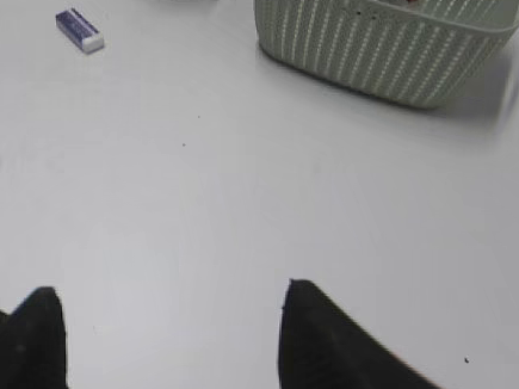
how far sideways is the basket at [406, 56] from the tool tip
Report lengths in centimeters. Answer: right: 17.7 cm
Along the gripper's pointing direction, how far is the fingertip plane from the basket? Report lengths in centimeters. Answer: roughly 34.0 cm
